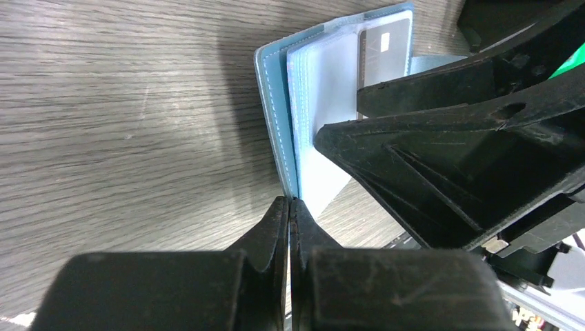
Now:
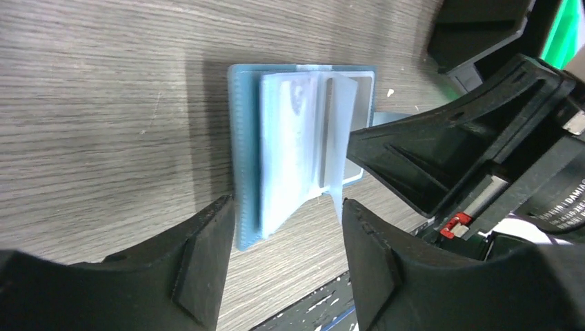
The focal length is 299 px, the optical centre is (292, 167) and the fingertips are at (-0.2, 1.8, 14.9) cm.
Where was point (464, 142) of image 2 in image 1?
[510, 152]
